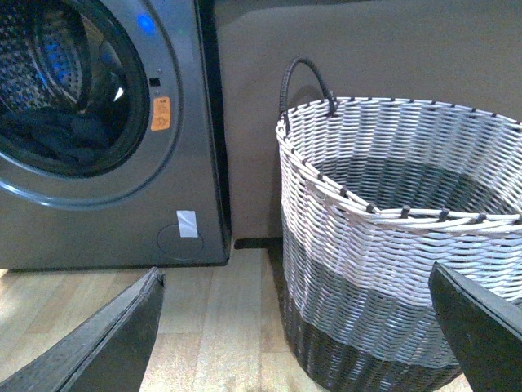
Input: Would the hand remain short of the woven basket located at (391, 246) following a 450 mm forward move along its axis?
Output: No
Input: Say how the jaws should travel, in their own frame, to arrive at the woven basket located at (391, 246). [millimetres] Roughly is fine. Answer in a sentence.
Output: Shift 125 mm right, 138 mm down and 189 mm forward.
